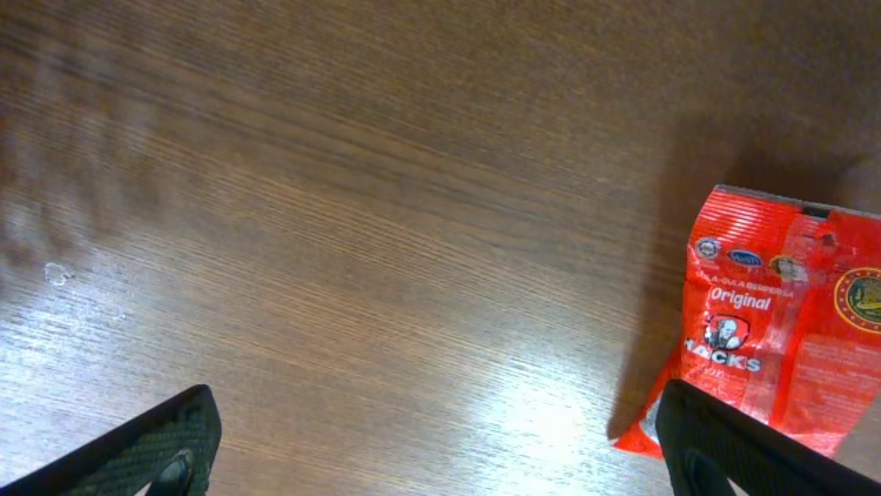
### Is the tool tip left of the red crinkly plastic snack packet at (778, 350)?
yes

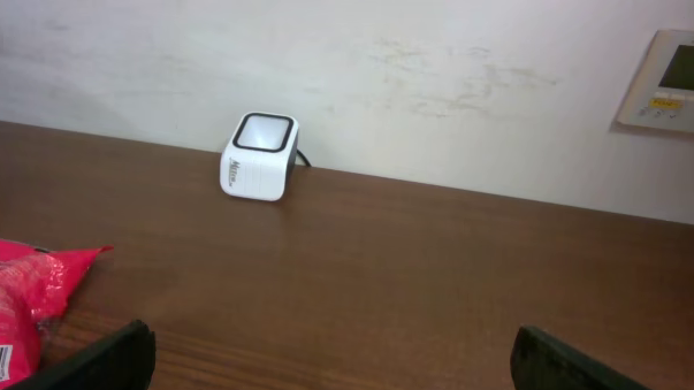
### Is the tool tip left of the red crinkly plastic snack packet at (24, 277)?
no

